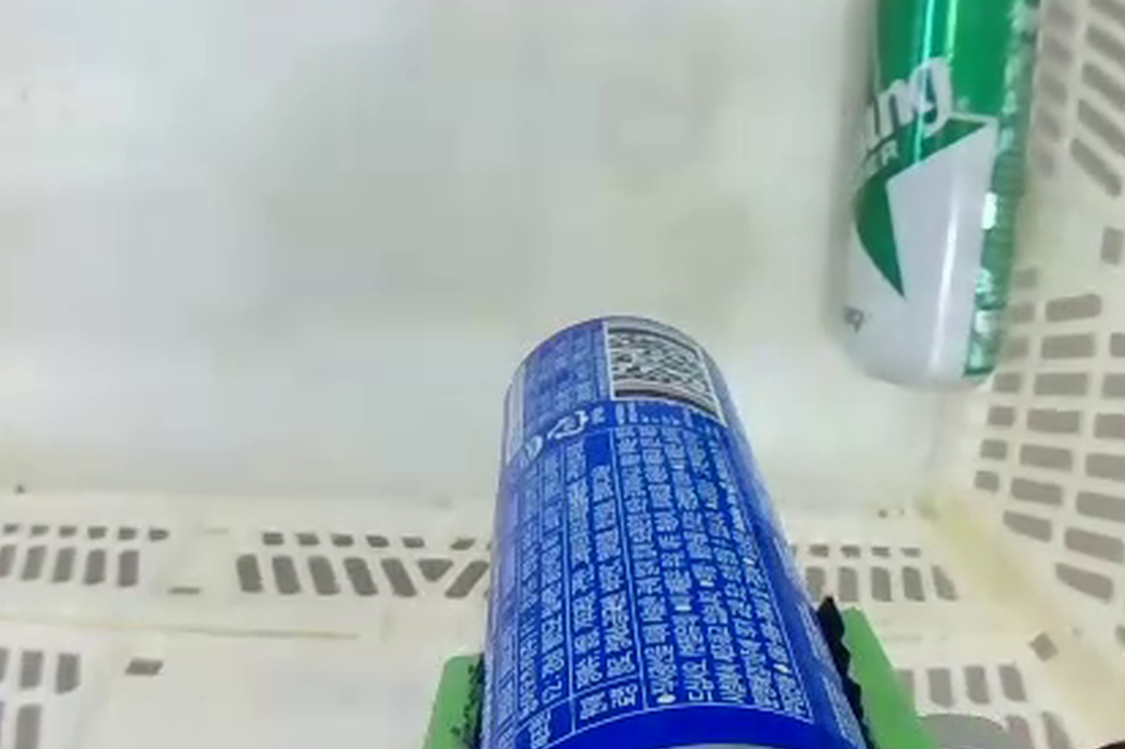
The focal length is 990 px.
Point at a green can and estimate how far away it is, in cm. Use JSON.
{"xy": [935, 164], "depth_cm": 26.7}
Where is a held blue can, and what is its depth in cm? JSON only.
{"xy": [655, 644], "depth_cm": 11.4}
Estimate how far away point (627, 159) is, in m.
0.31
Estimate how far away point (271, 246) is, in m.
0.30
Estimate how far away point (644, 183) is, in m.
0.31
